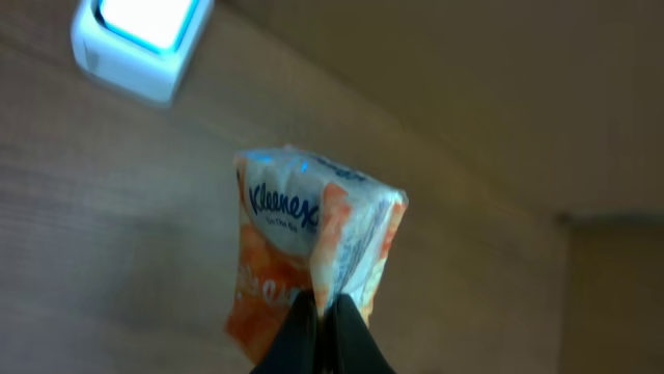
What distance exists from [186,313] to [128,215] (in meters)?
0.115

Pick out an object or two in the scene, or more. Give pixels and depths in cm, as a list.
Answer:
- Kleenex tissue pack (311, 234): 9.5 cm
- lit scanner (140, 42): 29.6 cm

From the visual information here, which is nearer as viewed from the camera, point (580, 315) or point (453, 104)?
point (453, 104)

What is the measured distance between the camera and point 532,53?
0.349 m

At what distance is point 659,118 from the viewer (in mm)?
372

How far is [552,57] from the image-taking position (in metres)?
0.345

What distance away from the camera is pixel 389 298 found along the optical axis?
45.9 centimetres

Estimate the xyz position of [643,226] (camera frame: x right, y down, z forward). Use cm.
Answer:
(55.6, 7.3, 58.8)

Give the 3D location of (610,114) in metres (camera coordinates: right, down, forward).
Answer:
(0.329, -0.083, 0.389)

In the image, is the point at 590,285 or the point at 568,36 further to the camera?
the point at 590,285

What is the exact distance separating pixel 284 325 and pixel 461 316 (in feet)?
1.702

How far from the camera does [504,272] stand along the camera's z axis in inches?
22.52

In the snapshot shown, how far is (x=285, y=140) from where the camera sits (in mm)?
421

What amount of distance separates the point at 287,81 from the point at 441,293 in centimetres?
37.5

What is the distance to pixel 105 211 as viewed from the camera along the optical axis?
0.324 metres

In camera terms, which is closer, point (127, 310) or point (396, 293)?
point (127, 310)

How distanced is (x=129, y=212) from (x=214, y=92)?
0.159 meters

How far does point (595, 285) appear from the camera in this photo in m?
0.616
